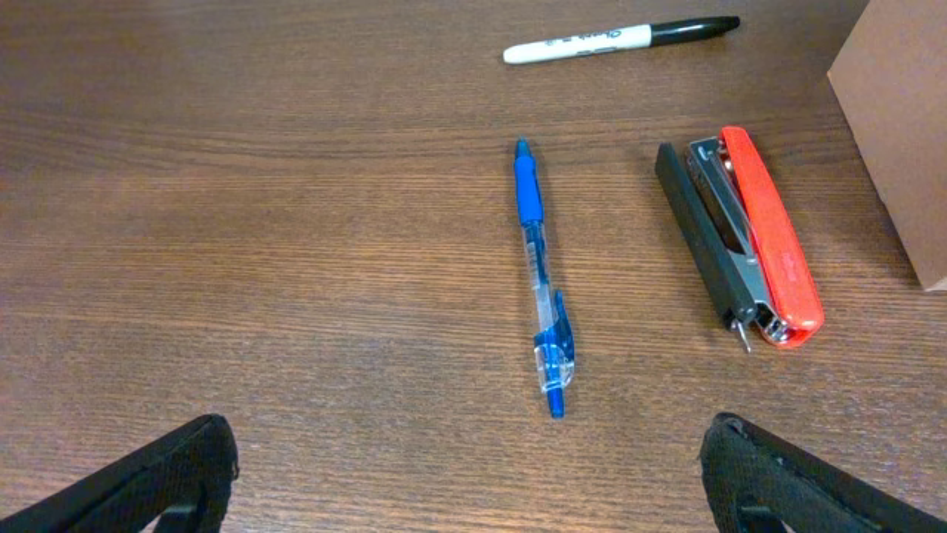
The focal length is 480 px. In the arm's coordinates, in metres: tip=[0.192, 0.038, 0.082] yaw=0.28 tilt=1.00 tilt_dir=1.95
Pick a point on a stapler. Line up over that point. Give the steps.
Stapler: pixel (740, 236)
Where the gripper would land: (509, 491)
Offset right in the image ~ 0.098 m
Offset up in the image ~ 0.092 m
Image right, in the arm's axes = (cos(yaw), sin(yaw)) = (cos(0.28), sin(0.28)) = (0.961, 0.276)
Image up, in the arm's axes = (-sin(yaw), cos(yaw)) = (-0.276, 0.961)
Move = offset right * image right + offset up * image up = 0.098 * (0.961, 0.276) + 0.092 * (-0.276, 0.961) = (0.069, 0.115) m
New position = tip + move = (0.192, 0.038) + (0.069, 0.115) = (0.261, 0.153) m
Distance to move = sqrt(0.069**2 + 0.115**2) = 0.134 m
Already lined up (within 0.02 m)? 0.134 >= 0.02, so no
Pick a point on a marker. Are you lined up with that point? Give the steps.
Marker: pixel (622, 36)
Where the gripper would land: (509, 491)
Offset right in the image ~ 0.074 m
Offset up in the image ~ 0.242 m
Image right, in the arm's axes = (cos(yaw), sin(yaw)) = (cos(0.28), sin(0.28)) = (0.961, 0.276)
Image up, in the arm's axes = (-sin(yaw), cos(yaw)) = (-0.276, 0.961)
Move = offset right * image right + offset up * image up = 0.074 * (0.961, 0.276) + 0.242 * (-0.276, 0.961) = (0.004, 0.253) m
New position = tip + move = (0.192, 0.038) + (0.004, 0.253) = (0.196, 0.291) m
Distance to move = sqrt(0.004**2 + 0.253**2) = 0.253 m
Lined up (within 0.02 m)? 0.253 >= 0.02, so no
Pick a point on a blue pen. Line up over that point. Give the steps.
Blue pen: pixel (540, 282)
Where the gripper would land: (509, 491)
Offset right in the image ~ 0.016 m
Offset up in the image ~ 0.083 m
Image right, in the arm's axes = (cos(yaw), sin(yaw)) = (cos(0.28), sin(0.28)) = (0.961, 0.276)
Image up, in the arm's axes = (-sin(yaw), cos(yaw)) = (-0.276, 0.961)
Move = offset right * image right + offset up * image up = 0.016 * (0.961, 0.276) + 0.083 * (-0.276, 0.961) = (-0.008, 0.084) m
New position = tip + move = (0.192, 0.038) + (-0.008, 0.084) = (0.184, 0.122) m
Distance to move = sqrt((-0.008)**2 + 0.084**2) = 0.084 m
Already lined up (within 0.02 m)? 0.084 >= 0.02, so no
